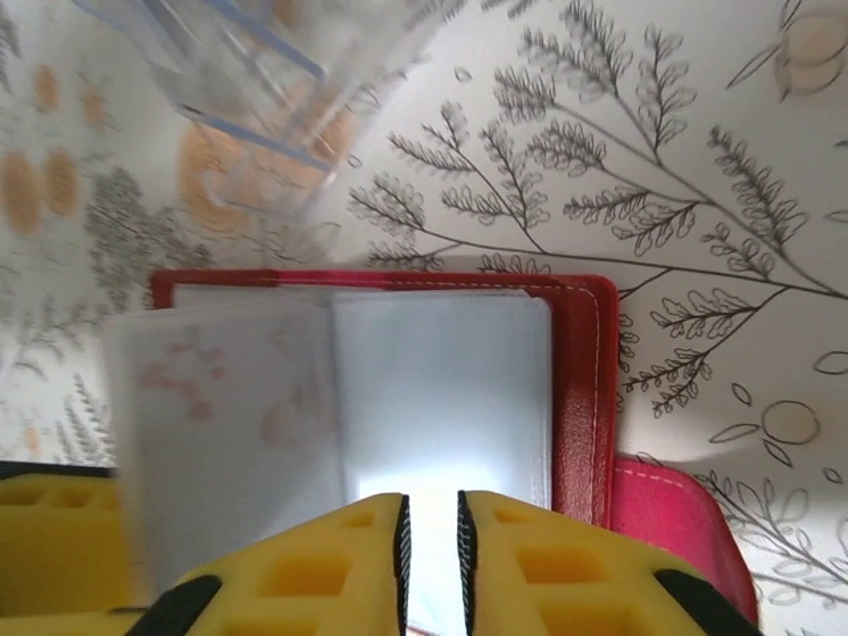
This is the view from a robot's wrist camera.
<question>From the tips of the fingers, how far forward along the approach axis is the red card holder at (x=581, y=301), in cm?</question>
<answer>3.3cm</answer>
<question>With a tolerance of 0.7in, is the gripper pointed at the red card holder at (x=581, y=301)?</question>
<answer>no</answer>
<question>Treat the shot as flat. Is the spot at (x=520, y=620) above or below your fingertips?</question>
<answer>below</answer>
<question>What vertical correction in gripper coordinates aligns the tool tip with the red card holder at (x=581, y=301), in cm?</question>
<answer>2.7cm up</answer>
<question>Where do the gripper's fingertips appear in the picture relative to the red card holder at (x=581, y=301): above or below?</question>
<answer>below</answer>
